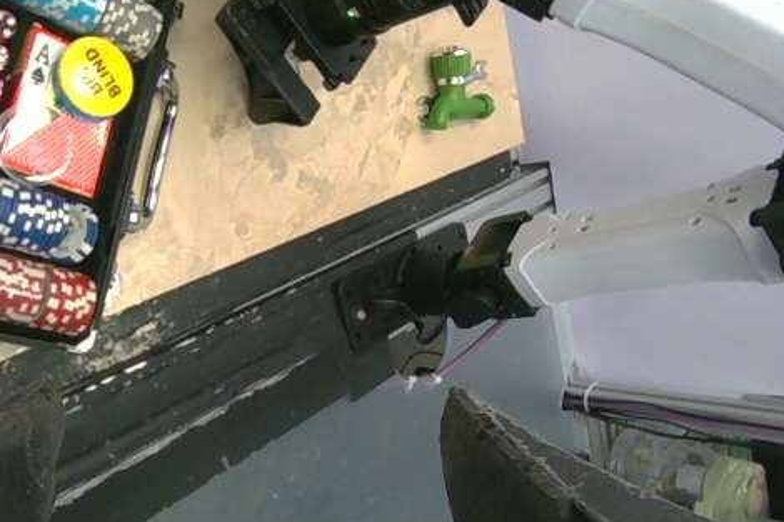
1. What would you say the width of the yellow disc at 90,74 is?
4.9 centimetres
